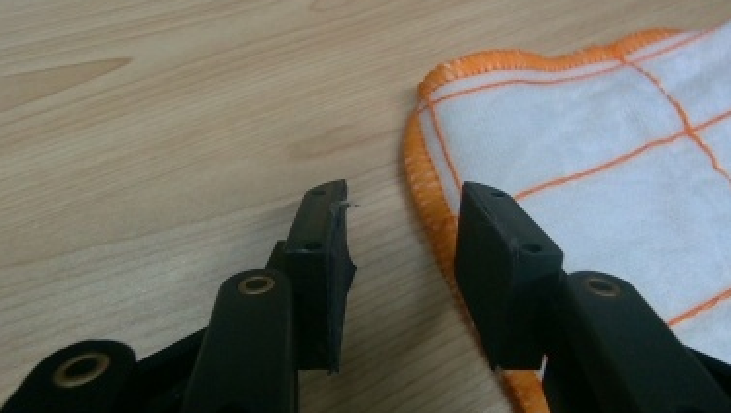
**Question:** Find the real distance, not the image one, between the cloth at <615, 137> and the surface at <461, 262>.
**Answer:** Approximately 7.5 cm.

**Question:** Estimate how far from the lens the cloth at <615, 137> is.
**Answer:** It's 13.5 cm away.

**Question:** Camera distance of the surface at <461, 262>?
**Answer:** Around 10.1 cm.

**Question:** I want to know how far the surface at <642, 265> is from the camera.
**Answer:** That's 11.6 cm.

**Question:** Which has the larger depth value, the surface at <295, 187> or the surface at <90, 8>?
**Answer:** The surface at <90, 8> is further away.

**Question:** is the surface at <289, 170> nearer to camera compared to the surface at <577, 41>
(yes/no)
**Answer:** yes

